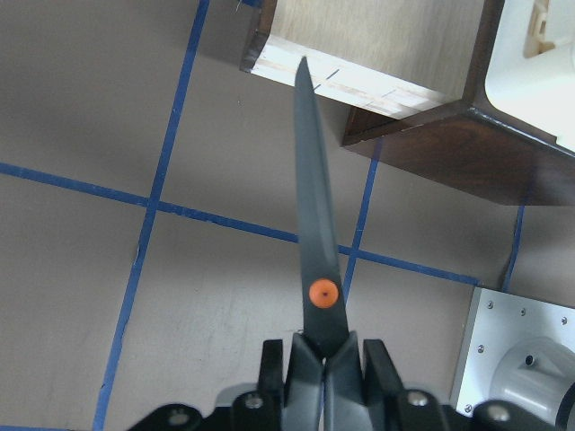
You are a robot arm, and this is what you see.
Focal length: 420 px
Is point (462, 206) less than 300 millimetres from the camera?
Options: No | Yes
No
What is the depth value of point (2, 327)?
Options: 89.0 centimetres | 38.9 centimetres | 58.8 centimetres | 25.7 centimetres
38.9 centimetres
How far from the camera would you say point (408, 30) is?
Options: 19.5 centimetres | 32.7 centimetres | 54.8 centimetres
32.7 centimetres
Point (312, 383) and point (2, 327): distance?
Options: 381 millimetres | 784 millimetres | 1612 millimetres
381 millimetres
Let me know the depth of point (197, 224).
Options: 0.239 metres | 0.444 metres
0.444 metres
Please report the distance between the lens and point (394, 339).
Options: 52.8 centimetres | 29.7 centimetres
52.8 centimetres
